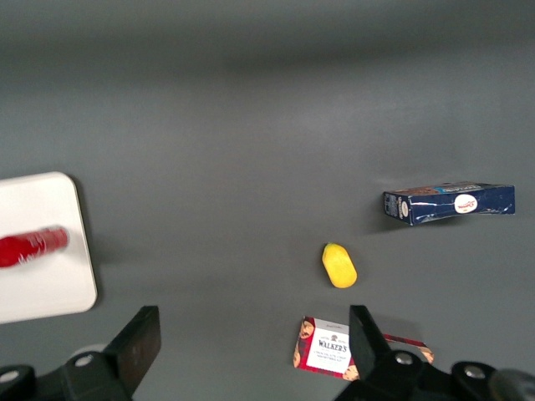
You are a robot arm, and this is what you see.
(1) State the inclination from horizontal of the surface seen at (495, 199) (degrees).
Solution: 2
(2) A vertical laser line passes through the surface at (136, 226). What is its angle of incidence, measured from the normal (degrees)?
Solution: 0
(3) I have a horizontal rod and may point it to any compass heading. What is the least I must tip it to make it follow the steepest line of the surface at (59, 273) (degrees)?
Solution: 1
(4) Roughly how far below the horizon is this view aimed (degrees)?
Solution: 85
